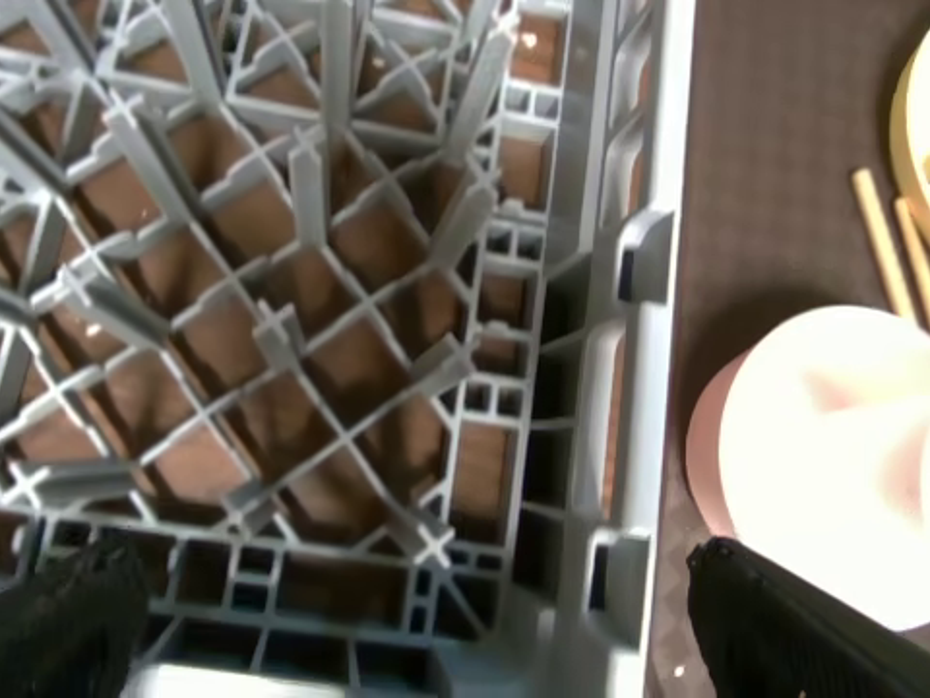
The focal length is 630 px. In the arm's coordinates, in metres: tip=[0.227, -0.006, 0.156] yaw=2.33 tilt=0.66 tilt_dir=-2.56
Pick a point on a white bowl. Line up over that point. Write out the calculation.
White bowl: at (843, 456)
Spot straight below the gripper: (351, 509)
Error right in the image: about 0.167 m
Error up in the image: about 0.022 m
Image right, in the arm's axes = (cos(yaw), sin(yaw)) = (cos(2.33), sin(2.33)) = (-0.688, 0.725)
Image up, in the arm's axes = (-sin(yaw), cos(yaw)) = (-0.725, -0.688)
Move = error right * image right + error up * image up = 0.167 * (-0.688, 0.725) + 0.022 * (-0.725, -0.688) = (-0.131, 0.106) m
Goal = tip + move = (0.227, -0.006) + (-0.131, 0.106) = (0.096, 0.100) m
Length of the move = sqrt((-0.131)^2 + 0.106^2) = 0.169 m
Lined up already (within 0.02 m)? 0.169 >= 0.02, so no
